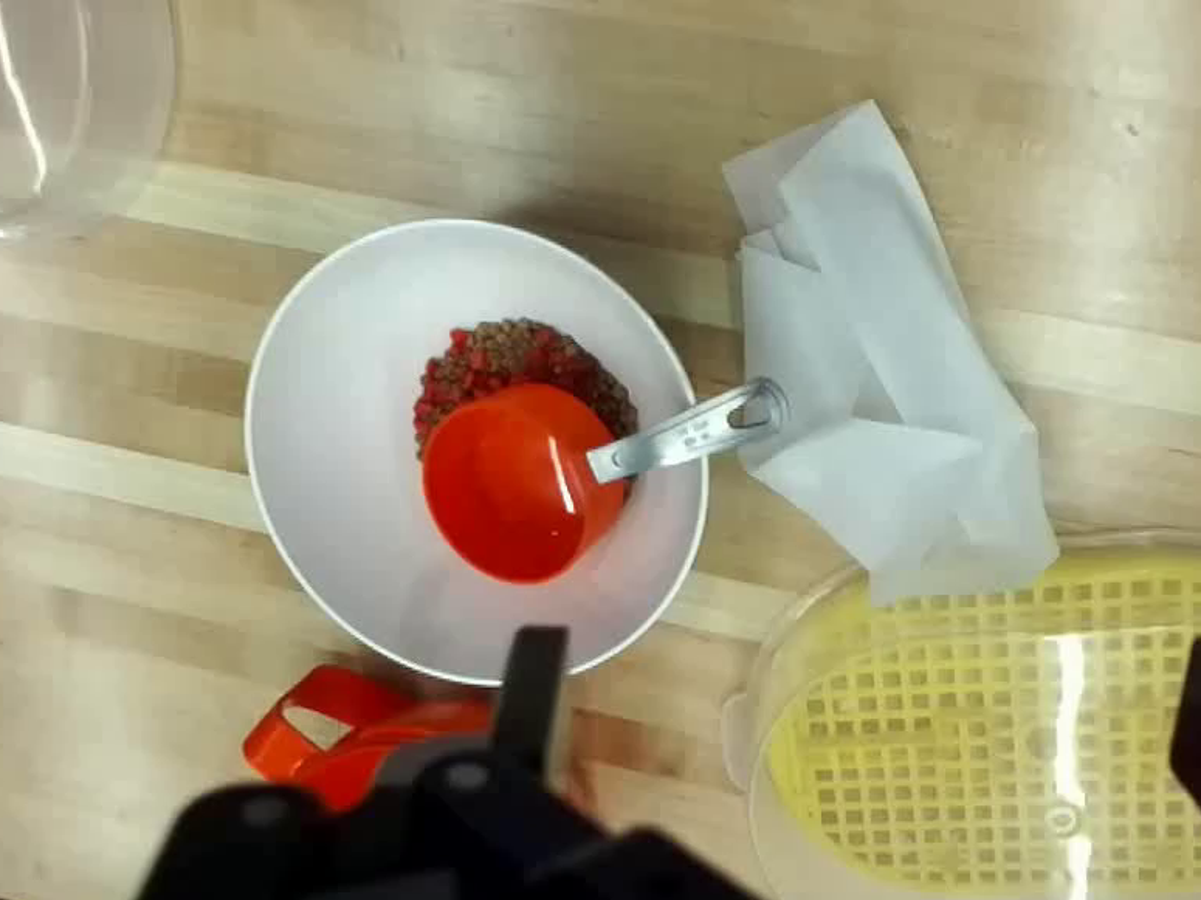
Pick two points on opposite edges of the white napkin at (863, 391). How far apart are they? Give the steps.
Actual span ≈ 18.4 cm
Edges: (750, 153), (959, 592)
Span in pixels = √((959 − 750)² + (592 − 153)²) = 486 px
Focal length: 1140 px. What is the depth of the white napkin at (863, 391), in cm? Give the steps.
Distance = focal length × actual span ÷ span in pixels = 1140 × 18.4 ÷ 486 = 43.2 cm
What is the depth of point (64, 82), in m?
0.441
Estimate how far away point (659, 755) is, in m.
0.523
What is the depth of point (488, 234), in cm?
38.9
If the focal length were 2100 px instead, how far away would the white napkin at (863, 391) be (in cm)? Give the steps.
Distance = focal length × actual span ÷ span in pixels = 2100 × 18.4 ÷ 486 = 79.5 cm
